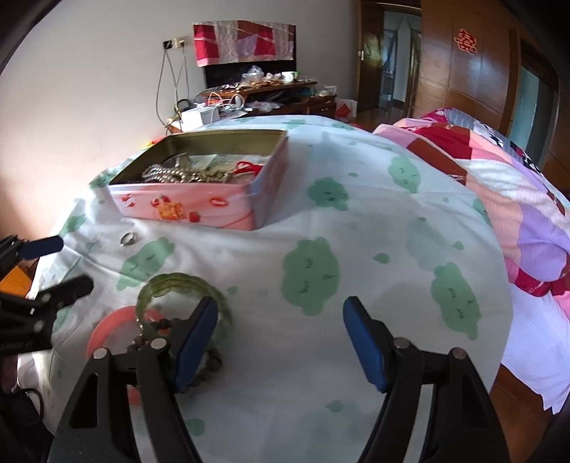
Of the two, the cluttered wooden cabinet seen at x=257, y=96 and the pink tin seen at x=185, y=210, the one nearest the camera is the pink tin.
Measured from the camera, pixel x=333, y=327 is 126 mm away.
By my estimate, pixel x=306, y=196 is 224 mm from the camera.
The distance between the lens and pixel x=307, y=212 is 206 mm.
Of the pair pixel x=284, y=107 and pixel x=373, y=274, the one farther out is pixel x=284, y=107.
The straight-line distance between the cluttered wooden cabinet seen at x=257, y=96 and the pink tin seen at x=185, y=210 is 1492 mm.
